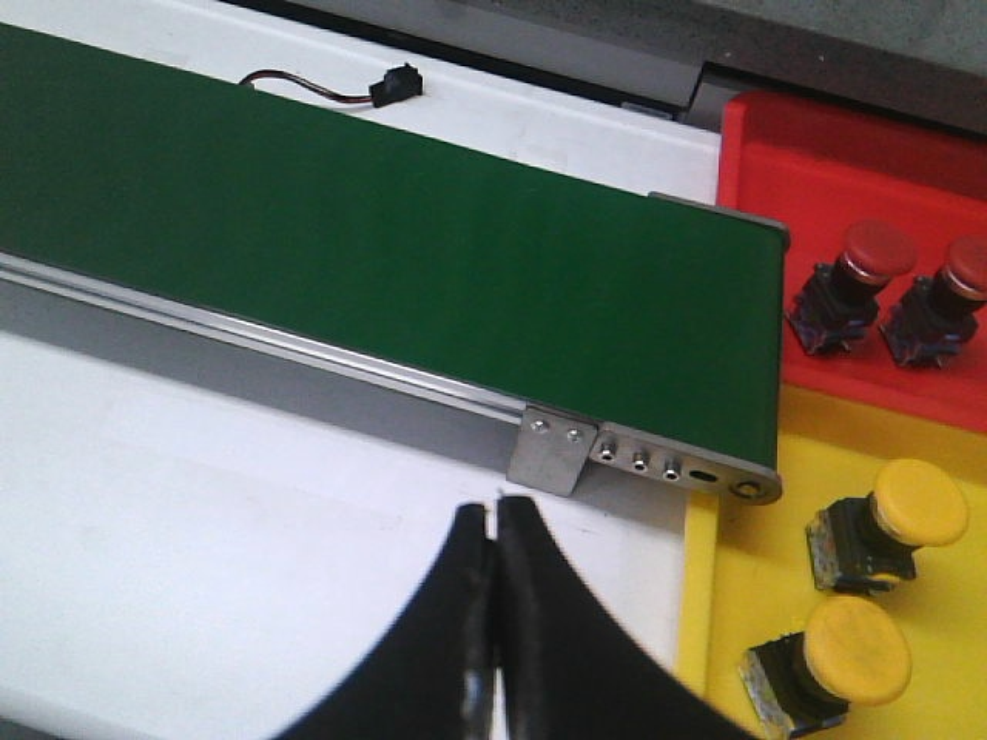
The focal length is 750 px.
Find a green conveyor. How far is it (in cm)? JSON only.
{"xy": [448, 273], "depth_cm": 36.4}
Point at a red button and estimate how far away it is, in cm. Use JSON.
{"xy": [879, 250], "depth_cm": 39.2}
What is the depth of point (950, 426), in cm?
38.6
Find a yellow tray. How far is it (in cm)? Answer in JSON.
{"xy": [835, 446], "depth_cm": 40.8}
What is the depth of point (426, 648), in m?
0.076
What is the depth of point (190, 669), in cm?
31.7
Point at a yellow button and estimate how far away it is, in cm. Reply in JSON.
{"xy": [919, 504], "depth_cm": 30.9}
